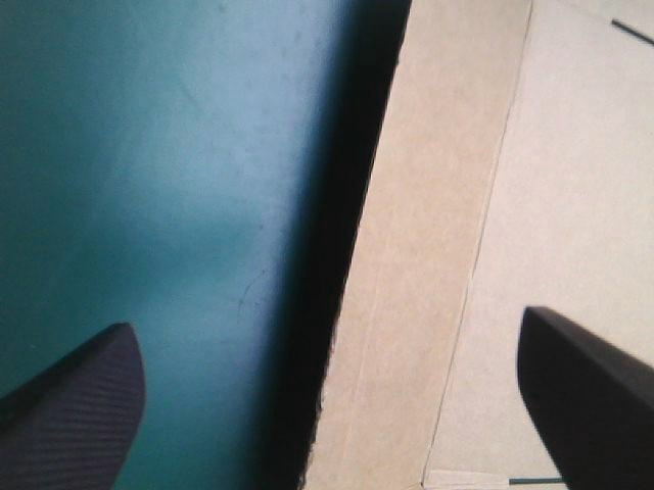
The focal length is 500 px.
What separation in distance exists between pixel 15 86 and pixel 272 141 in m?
0.099

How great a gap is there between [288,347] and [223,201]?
0.245ft

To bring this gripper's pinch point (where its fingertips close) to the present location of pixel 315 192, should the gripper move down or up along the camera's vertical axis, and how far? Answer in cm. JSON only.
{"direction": "up", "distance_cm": 4.4}

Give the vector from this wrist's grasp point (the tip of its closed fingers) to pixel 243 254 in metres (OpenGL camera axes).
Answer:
(-0.037, 0.016, -0.104)

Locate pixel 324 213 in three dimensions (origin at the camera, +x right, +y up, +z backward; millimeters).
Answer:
(1, 3, -237)

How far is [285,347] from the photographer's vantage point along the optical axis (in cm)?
23.5

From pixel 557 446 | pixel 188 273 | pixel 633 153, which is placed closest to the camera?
pixel 557 446

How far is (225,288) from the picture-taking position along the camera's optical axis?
0.729ft

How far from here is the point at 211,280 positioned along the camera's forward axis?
0.220m

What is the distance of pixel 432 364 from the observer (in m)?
0.261

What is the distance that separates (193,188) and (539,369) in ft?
0.501

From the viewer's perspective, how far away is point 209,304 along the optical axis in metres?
0.220

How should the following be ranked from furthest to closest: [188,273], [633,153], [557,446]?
[633,153]
[188,273]
[557,446]

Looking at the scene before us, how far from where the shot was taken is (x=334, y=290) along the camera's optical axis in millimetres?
242

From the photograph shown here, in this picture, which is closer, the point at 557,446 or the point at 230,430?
the point at 557,446

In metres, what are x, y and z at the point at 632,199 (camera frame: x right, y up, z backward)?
(0.188, 0.012, -0.311)

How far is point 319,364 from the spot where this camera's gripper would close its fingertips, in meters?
0.127

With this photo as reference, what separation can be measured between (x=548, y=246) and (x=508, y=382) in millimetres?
80

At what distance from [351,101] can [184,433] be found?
16.6cm

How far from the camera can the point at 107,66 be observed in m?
0.200

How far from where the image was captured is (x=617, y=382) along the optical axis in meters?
0.084

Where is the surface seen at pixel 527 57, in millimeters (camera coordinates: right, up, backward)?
(110, 87, -274)

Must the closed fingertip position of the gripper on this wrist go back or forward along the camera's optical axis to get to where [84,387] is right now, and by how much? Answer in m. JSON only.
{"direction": "back", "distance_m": 0.027}

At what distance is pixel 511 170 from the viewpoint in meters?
0.276

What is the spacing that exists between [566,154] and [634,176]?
0.181 ft

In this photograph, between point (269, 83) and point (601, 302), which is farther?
point (601, 302)

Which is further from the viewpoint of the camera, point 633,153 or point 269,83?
point 633,153
